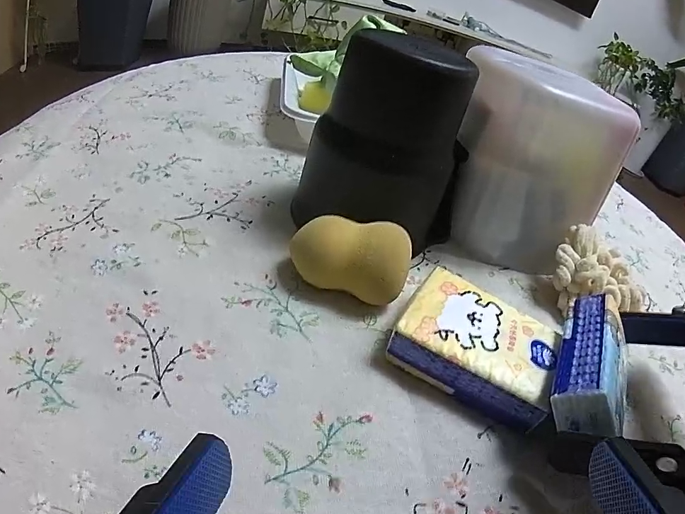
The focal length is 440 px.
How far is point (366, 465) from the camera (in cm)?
15.6
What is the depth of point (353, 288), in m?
0.20
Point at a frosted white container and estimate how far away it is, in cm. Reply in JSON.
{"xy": [546, 139], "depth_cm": 21.8}
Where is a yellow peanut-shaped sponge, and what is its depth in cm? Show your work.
Location: (366, 260)
Edge pixels: (293, 236), (407, 271)
Size in the image = √((407 − 293)² + (271 − 236)²) = 119 px
Actual size ≈ 5.6 cm
Distance = focal length × actual size / size in the image = 440 × 5.6 / 119 = 20.7 cm
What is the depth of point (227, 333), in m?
0.18
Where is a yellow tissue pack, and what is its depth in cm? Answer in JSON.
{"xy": [456, 338], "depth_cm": 18.1}
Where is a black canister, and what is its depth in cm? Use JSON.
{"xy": [381, 149], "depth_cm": 20.0}
